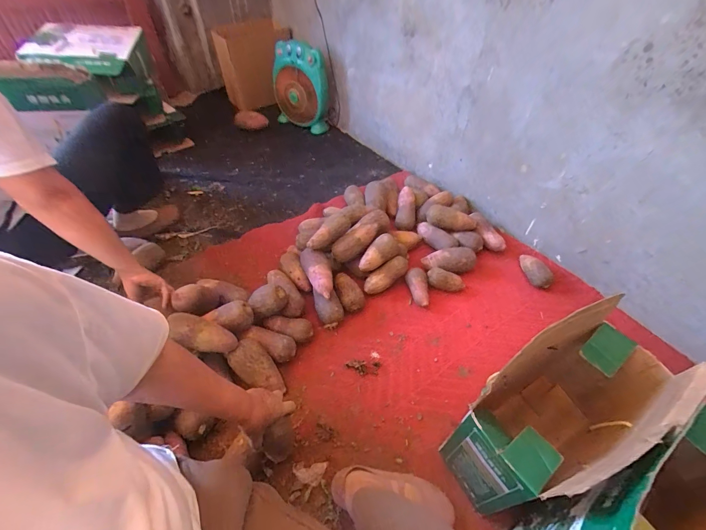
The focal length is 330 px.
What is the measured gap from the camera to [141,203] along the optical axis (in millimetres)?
1071

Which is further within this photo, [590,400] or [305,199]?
[305,199]

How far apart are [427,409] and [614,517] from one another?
0.412 m

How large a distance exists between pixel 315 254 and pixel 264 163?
23.29 inches

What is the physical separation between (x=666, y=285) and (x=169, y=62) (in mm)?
1821

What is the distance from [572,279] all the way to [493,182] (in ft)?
1.259

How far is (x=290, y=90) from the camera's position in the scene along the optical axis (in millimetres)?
1411

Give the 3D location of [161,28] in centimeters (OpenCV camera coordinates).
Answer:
(-69.7, -86.0, 120.7)

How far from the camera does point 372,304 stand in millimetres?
949

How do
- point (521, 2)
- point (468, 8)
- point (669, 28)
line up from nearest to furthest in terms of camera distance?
point (669, 28), point (521, 2), point (468, 8)

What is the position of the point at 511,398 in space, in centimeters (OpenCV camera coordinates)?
(37.9, 31.9, 79.2)

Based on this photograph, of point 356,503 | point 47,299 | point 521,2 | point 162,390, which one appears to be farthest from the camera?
point 521,2

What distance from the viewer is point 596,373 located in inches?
28.10

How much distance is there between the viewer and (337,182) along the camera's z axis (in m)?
1.335

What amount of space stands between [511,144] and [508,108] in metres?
0.100

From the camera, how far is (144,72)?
1.083 m

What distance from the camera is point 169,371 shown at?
412 millimetres

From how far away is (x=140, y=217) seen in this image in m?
1.010

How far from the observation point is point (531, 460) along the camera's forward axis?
518mm

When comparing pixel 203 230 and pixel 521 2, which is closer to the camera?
pixel 521 2

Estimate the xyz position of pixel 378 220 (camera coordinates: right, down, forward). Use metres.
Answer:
(0.077, -0.137, 1.016)

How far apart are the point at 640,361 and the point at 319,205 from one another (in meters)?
0.968

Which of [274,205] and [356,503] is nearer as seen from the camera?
[356,503]
